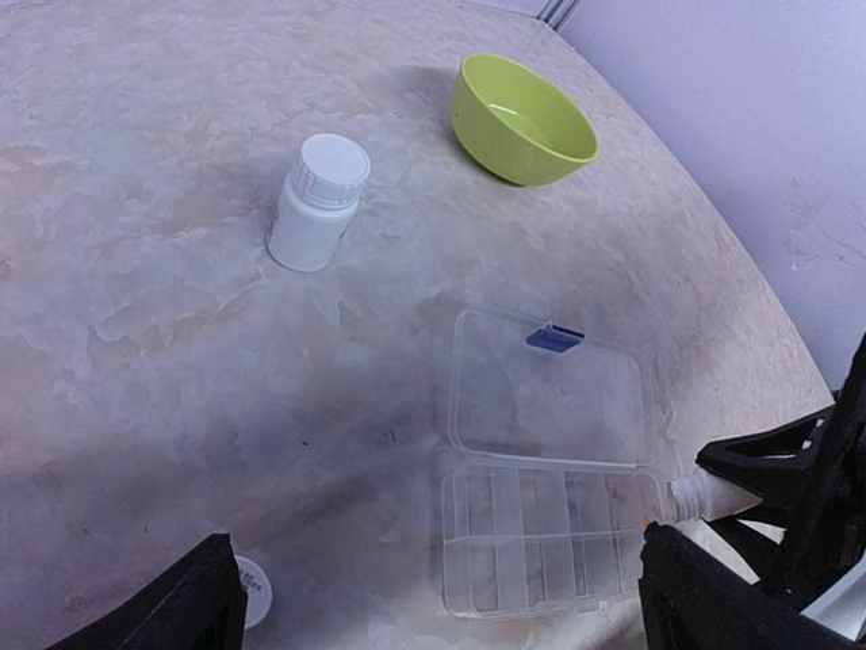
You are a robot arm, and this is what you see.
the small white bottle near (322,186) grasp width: 3 centimetres
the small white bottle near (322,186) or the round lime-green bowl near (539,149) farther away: the round lime-green bowl
